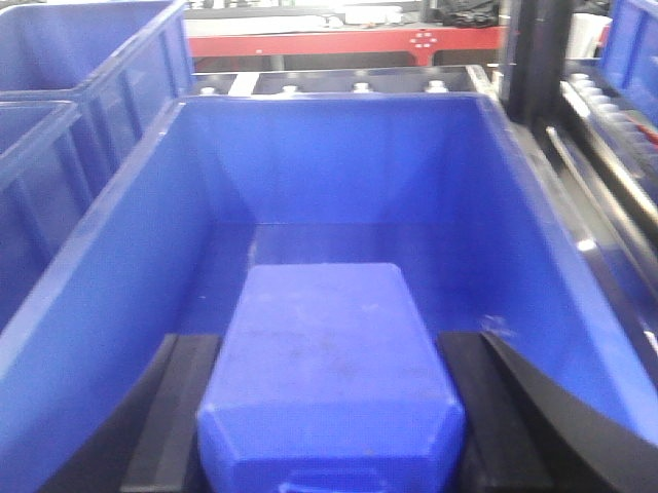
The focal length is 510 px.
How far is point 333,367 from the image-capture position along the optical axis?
86 millimetres

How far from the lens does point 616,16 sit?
3.037 ft

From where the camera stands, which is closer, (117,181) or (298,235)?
(117,181)

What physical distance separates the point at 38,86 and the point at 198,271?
2.249 feet

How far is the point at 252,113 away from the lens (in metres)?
0.582

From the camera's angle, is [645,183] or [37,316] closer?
[37,316]

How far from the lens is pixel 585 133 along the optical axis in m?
0.808

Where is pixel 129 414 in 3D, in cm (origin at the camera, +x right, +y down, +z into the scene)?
(-3.2, 3.0, 8.4)

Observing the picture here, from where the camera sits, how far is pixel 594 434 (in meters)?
0.073

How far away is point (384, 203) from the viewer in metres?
0.641

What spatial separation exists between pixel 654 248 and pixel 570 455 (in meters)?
0.656

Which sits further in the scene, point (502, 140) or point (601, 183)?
point (601, 183)

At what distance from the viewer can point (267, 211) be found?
2.129ft

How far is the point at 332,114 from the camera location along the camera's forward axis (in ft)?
1.913

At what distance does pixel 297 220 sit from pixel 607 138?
495mm

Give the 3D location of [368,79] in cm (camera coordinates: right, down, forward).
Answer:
(8.2, -30.6, 103.9)
